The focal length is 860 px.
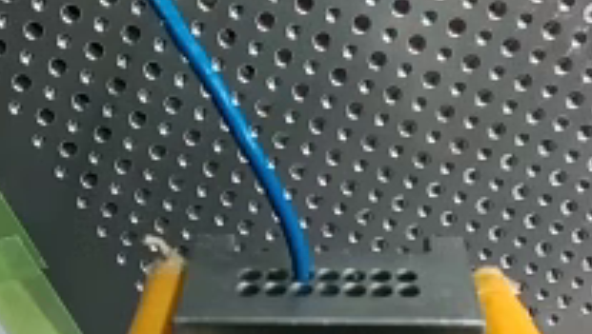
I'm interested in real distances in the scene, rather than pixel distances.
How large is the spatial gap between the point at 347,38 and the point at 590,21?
0.114m

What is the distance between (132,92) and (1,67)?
6.2 centimetres

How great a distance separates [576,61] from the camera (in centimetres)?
41.1

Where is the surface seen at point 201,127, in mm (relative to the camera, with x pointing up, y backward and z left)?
(20, -429, 47)

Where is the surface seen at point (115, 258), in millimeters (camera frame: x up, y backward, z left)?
(-50, -470, 98)

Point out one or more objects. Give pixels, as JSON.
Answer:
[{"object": "connector", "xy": [324, 304]}]

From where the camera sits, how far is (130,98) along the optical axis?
0.422 metres

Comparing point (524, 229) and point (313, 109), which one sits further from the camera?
point (524, 229)

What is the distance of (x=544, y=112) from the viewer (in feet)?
1.393

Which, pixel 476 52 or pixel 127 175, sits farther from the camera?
pixel 127 175

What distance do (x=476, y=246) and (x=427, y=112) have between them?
88 millimetres

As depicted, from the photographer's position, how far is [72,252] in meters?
0.468

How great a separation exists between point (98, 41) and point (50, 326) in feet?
0.590

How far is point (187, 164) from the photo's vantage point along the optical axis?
1.452 ft

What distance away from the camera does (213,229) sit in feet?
1.511

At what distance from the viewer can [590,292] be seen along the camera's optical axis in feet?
1.578

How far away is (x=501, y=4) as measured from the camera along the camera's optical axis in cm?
40.1
